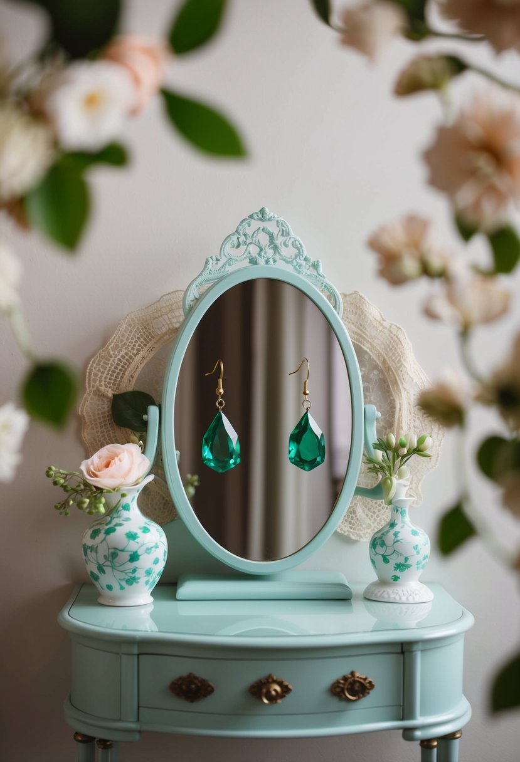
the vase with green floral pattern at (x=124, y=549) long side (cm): 5
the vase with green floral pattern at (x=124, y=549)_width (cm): 3
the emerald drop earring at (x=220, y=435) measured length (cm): 5
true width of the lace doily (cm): 16
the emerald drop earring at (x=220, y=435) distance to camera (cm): 52
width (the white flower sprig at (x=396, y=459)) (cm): 3
